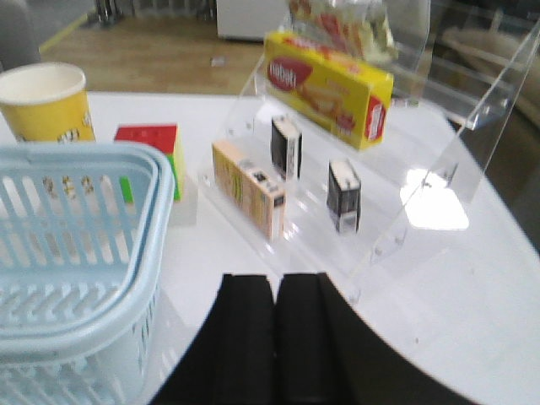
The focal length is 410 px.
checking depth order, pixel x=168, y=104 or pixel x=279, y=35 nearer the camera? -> pixel x=279, y=35
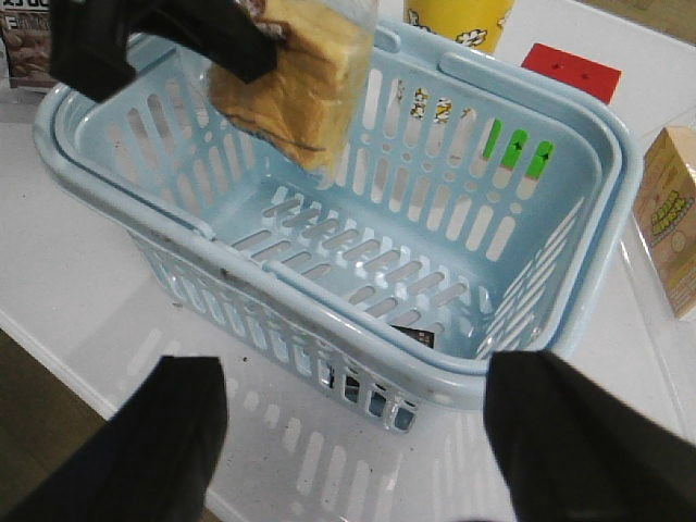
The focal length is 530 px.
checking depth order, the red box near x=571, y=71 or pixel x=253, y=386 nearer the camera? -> pixel x=253, y=386
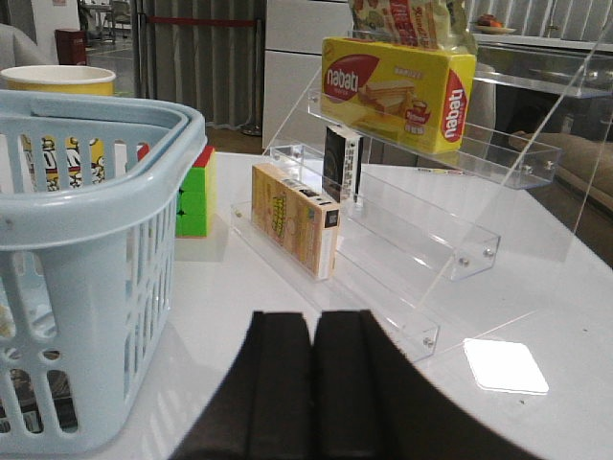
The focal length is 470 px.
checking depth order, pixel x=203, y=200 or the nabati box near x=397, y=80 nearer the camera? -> nabati box near x=397, y=80
